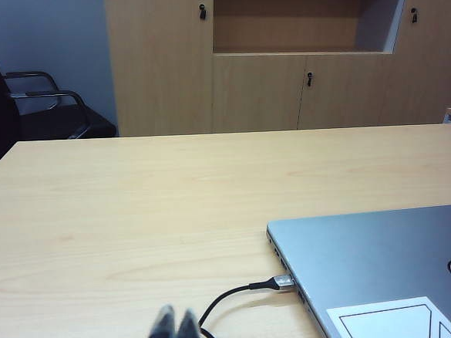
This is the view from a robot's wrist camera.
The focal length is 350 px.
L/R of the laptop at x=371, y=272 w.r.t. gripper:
right
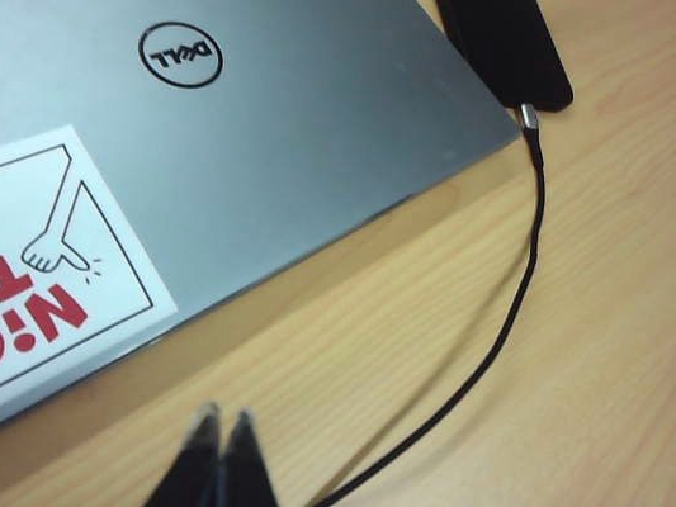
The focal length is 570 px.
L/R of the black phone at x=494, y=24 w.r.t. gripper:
right
